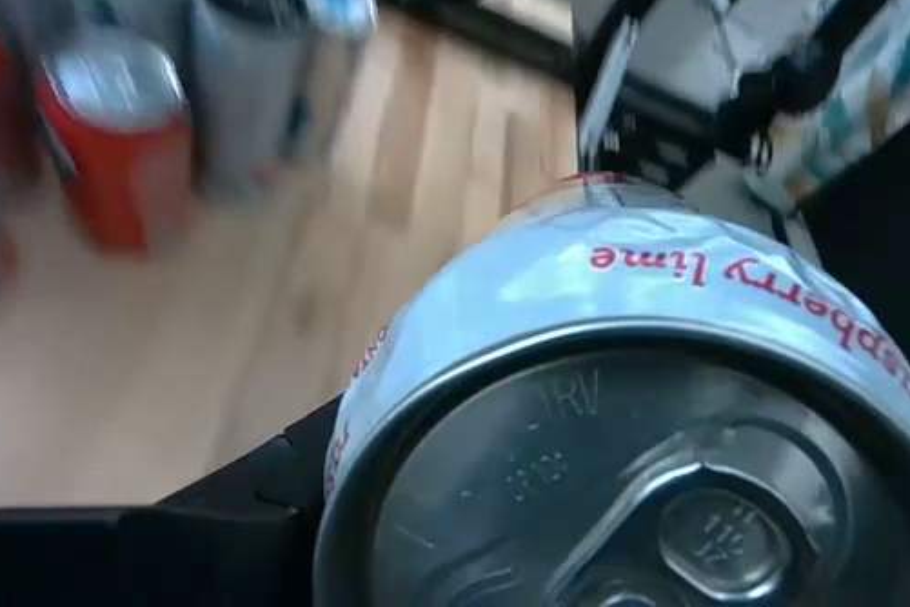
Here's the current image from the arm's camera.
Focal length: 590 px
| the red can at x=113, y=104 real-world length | 12.8 cm |
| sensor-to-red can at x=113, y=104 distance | 27.8 cm |
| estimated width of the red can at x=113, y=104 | 6.8 cm |
